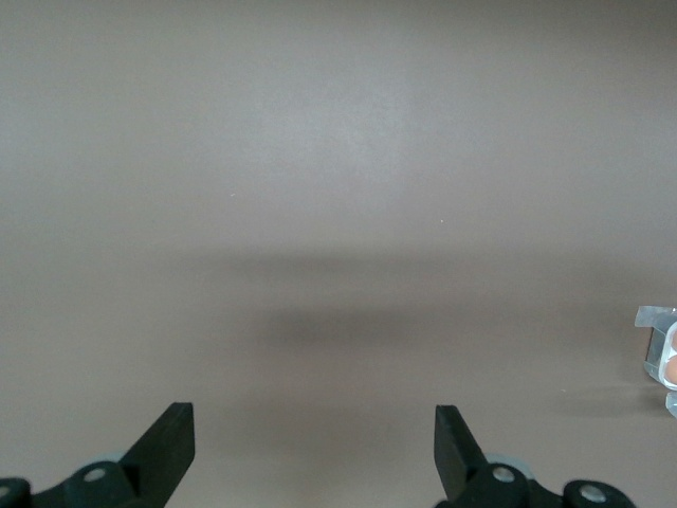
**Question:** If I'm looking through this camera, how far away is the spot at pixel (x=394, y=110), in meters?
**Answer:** The camera sees the spot at pixel (x=394, y=110) at a depth of 0.509 meters.

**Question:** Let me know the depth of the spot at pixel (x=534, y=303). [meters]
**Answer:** Seen from the camera, the spot at pixel (x=534, y=303) lies at a depth of 0.559 meters.

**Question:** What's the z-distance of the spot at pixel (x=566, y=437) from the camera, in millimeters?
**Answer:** Along the camera's viewing axis, the spot at pixel (x=566, y=437) is 599 millimeters out.

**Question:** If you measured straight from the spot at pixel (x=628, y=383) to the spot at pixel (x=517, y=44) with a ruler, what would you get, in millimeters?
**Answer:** A straight line from the spot at pixel (x=628, y=383) to the spot at pixel (x=517, y=44) would be 491 millimeters long.

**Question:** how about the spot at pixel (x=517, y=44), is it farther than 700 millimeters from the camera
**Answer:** Nope.

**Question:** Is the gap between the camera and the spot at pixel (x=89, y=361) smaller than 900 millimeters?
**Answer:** Yep.

